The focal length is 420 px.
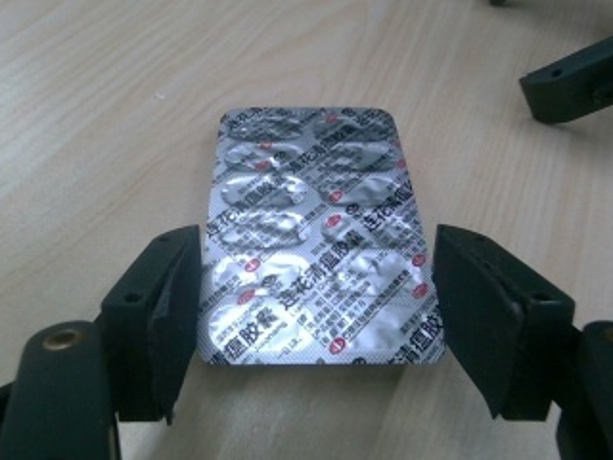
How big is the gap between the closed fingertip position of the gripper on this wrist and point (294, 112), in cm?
5.1

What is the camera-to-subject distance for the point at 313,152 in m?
0.119

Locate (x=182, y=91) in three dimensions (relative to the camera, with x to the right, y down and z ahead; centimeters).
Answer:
(-4.7, -5.3, 15.6)

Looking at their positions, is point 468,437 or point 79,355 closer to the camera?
point 79,355

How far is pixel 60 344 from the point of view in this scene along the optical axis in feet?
0.201

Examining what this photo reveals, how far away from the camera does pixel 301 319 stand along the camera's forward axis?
0.090 metres

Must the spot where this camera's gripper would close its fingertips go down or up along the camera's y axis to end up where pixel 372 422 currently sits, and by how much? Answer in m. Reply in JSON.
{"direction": "down", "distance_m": 0.039}

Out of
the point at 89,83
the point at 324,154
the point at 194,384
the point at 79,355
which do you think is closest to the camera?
the point at 79,355

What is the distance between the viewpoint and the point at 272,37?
0.181m

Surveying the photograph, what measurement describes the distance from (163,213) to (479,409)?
0.102 metres

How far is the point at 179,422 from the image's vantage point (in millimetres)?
95

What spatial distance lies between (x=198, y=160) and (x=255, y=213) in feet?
0.160

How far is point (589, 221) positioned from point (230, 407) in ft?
0.427

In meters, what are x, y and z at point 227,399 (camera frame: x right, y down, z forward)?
(-0.019, 0.041, 0.099)

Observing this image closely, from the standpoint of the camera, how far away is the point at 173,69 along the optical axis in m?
0.162

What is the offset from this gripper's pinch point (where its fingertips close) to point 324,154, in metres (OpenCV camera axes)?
(0.003, -0.029, 0.005)

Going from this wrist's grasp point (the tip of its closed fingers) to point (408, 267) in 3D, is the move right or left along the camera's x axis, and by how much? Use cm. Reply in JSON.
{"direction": "right", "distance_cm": 2.2}

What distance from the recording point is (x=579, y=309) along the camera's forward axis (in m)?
0.126

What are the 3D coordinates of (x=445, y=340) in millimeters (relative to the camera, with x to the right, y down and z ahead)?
(30, 24, 91)

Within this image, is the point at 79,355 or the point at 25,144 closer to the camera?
the point at 79,355

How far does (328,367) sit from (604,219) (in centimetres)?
10.9

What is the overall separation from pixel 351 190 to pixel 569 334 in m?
0.057

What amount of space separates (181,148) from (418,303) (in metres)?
0.094

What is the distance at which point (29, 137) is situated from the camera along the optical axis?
13.5 centimetres

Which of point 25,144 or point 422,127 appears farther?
point 422,127

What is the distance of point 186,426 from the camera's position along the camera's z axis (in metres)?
0.095

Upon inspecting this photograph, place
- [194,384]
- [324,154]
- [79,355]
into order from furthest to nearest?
[324,154]
[194,384]
[79,355]
